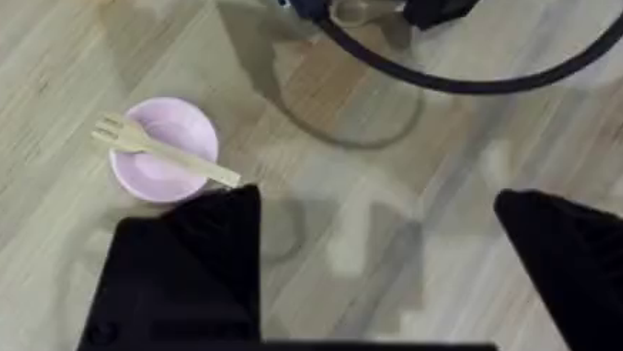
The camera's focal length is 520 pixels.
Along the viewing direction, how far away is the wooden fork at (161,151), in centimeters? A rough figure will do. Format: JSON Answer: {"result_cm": 37}
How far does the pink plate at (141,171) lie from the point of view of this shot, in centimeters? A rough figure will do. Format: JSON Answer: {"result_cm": 38}
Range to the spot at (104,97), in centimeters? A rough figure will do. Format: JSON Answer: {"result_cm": 38}
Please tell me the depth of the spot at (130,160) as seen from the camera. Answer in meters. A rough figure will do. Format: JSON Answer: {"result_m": 0.38}
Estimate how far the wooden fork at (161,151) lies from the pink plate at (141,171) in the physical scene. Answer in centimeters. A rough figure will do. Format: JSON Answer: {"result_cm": 2}
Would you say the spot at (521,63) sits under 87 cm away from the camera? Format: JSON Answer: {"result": true}
